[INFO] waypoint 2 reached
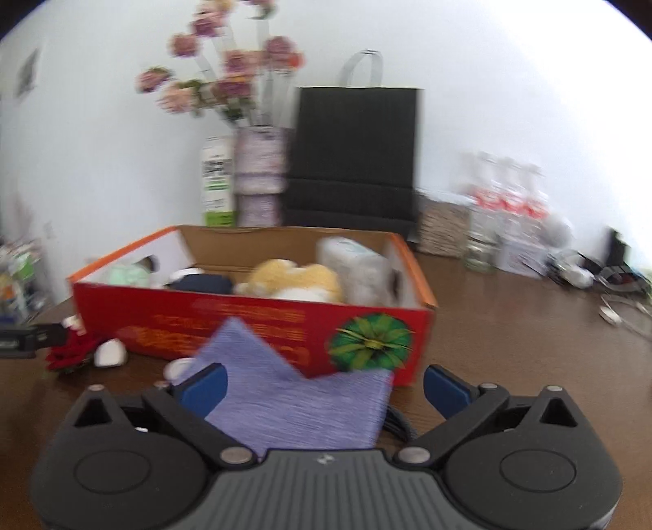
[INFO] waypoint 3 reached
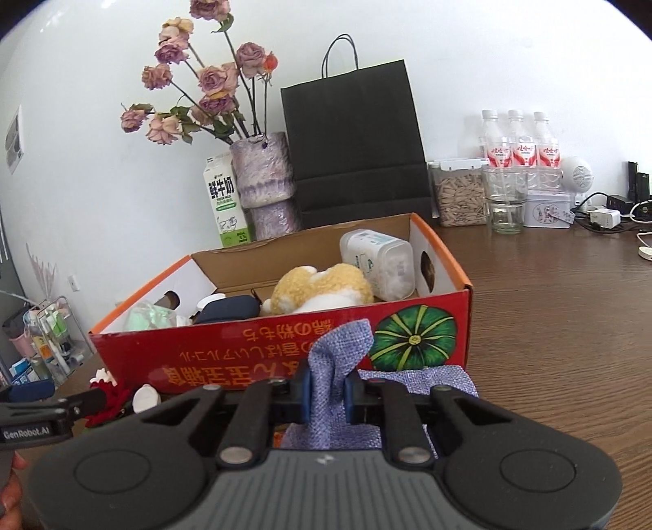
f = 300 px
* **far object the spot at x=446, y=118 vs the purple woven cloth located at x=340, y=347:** the spot at x=446, y=118
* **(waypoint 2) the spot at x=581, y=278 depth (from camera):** 450 mm
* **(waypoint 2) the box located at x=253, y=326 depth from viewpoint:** 210 mm
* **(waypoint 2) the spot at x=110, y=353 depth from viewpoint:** 218 mm
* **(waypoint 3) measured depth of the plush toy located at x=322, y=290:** 251 mm
